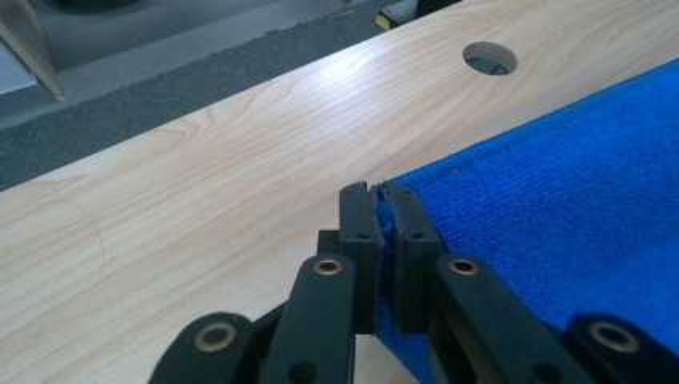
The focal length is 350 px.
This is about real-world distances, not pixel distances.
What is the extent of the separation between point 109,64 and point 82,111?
0.230 m

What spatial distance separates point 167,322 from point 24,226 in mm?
119

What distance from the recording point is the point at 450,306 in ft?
0.204

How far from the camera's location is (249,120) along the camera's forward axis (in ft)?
0.873

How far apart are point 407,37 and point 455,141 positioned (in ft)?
0.439

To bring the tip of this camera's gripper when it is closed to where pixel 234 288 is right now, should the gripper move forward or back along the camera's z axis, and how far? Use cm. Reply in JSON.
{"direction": "forward", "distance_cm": 8.1}

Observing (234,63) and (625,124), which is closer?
(625,124)

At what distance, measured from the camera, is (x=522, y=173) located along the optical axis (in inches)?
4.53

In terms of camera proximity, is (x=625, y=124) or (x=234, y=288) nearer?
(x=625, y=124)

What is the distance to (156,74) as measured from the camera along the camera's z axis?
1179 mm

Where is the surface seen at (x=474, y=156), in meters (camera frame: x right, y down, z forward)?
(0.045, -0.012, 0.113)

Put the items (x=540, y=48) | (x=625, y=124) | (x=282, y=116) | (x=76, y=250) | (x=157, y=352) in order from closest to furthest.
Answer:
1. (x=625, y=124)
2. (x=157, y=352)
3. (x=76, y=250)
4. (x=282, y=116)
5. (x=540, y=48)

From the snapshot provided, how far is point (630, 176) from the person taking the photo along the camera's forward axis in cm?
15.4

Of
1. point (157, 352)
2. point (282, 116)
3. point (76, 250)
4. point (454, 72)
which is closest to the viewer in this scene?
point (157, 352)

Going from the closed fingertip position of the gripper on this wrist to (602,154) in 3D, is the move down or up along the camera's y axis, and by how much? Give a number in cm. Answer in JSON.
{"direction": "up", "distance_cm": 2.2}

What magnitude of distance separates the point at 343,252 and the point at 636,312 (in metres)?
0.181

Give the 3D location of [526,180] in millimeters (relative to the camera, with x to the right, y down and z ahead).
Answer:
(62, -4, 115)

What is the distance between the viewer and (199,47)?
49.72 inches

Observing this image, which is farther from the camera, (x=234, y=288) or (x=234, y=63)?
(x=234, y=63)

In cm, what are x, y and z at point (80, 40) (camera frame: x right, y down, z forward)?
(-95.9, -56.1, 128.0)

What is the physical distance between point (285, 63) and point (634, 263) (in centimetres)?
120.0

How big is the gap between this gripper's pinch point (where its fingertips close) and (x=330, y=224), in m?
0.107

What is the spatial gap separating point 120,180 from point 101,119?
103.1 cm

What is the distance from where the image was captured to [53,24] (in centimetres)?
133.0

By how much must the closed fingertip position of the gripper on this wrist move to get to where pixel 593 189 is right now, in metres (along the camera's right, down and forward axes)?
(0.091, -0.007, 0.025)

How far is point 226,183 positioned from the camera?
0.234 metres

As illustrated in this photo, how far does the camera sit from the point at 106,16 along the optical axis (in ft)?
4.483
